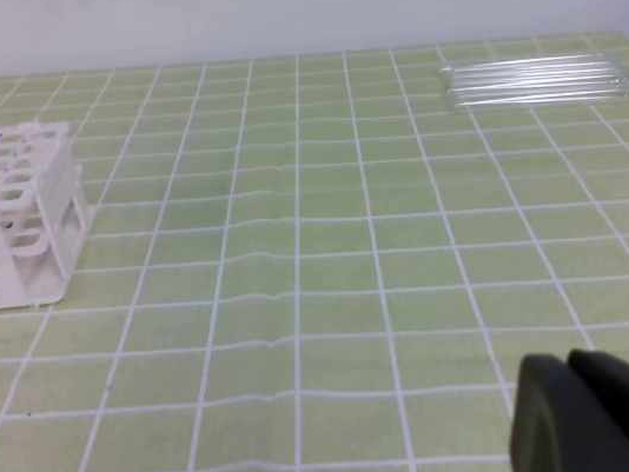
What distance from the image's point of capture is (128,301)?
401 mm

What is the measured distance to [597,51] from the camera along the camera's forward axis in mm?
696

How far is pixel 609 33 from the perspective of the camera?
737 mm

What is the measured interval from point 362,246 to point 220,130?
0.213m

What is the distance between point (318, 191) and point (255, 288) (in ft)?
0.382

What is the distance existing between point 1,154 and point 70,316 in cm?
11.3

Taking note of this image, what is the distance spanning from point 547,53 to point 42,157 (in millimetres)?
491

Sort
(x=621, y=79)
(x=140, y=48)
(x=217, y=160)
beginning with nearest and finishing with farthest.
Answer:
(x=217, y=160) < (x=621, y=79) < (x=140, y=48)

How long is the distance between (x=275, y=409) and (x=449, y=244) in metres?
0.163

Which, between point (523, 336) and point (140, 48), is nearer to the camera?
point (523, 336)

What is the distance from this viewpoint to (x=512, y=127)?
56.3cm

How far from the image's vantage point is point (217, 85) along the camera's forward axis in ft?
2.246

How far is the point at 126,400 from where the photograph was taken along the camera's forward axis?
1.102ft

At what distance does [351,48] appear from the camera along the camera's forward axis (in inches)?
29.43

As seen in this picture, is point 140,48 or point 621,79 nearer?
point 621,79

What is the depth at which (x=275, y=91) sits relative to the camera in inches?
25.97

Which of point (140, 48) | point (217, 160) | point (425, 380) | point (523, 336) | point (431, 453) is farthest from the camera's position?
point (140, 48)

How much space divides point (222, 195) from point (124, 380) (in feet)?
0.602

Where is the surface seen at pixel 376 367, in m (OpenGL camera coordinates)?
(0.030, -0.064, -0.345)

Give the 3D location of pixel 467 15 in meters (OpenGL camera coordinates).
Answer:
(0.152, 0.221, -0.736)

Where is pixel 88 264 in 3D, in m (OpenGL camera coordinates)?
(-0.139, -0.017, -0.437)

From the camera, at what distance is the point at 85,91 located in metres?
0.693

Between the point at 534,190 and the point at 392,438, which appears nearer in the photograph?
the point at 392,438
